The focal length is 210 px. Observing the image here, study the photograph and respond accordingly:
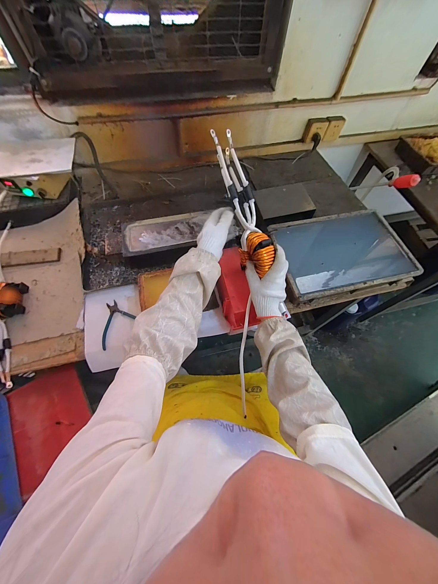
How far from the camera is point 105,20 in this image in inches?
27.22

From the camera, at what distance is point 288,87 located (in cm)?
86.6

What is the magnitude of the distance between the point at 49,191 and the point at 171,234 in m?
0.498

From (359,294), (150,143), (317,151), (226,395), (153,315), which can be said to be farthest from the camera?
(317,151)

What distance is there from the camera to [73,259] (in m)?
0.729

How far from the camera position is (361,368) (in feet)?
4.480

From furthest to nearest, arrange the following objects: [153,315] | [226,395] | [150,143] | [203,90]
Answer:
1. [150,143]
2. [203,90]
3. [226,395]
4. [153,315]

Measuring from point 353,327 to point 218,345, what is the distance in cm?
93.3

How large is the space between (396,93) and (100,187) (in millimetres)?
1410

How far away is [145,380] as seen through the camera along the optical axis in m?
0.287

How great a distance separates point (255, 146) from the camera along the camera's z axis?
1065mm

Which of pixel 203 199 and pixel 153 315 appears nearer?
pixel 153 315

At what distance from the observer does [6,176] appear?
71.7cm

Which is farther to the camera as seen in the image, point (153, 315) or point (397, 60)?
point (397, 60)

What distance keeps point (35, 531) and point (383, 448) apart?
4.724 feet

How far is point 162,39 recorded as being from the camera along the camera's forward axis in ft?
2.252

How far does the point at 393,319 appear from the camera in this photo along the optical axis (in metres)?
1.481

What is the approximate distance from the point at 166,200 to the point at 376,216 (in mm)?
808

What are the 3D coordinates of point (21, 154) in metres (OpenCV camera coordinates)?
(-0.706, -0.490, 0.764)

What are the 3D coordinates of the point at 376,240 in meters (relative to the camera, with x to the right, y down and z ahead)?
(0.550, -0.181, 0.743)

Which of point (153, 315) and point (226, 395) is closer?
point (153, 315)

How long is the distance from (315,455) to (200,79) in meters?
1.115

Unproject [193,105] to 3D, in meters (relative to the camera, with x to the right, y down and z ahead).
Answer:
(-0.100, -0.731, 0.838)
